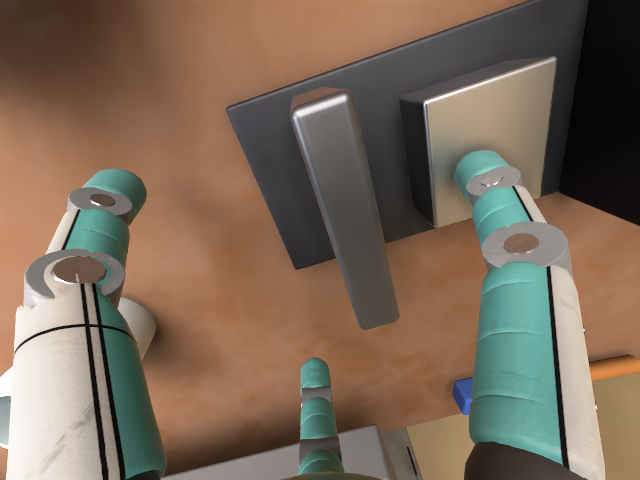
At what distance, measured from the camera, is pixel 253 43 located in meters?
0.12

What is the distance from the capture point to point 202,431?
26.9 centimetres

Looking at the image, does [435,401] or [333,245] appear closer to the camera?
[333,245]

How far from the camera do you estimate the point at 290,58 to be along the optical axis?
4.88 inches

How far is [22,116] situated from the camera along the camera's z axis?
0.13 meters

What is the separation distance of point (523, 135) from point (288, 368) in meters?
0.22

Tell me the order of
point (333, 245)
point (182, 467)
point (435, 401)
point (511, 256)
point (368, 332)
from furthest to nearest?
point (182, 467) → point (435, 401) → point (368, 332) → point (333, 245) → point (511, 256)

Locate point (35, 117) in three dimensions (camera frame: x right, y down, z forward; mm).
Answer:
(-132, -57, 127)

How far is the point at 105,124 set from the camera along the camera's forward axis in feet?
0.43

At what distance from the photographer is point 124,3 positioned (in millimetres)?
110

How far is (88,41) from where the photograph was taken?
0.12 meters

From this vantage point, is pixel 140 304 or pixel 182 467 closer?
pixel 140 304

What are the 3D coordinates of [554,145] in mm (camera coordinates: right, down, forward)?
(128, -52, 150)

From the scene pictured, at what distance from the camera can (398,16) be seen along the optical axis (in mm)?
120

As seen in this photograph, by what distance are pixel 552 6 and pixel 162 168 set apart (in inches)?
7.68

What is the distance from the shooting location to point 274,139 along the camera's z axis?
136 millimetres

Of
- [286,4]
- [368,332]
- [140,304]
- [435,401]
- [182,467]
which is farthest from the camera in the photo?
[182,467]

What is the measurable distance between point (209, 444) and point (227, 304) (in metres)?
0.19

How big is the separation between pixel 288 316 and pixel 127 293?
108mm

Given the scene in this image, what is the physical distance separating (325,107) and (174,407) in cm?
28.6

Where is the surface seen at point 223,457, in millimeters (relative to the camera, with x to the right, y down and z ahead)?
(-105, 236, 297)

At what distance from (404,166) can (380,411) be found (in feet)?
0.82

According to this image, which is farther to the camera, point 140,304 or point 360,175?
point 140,304
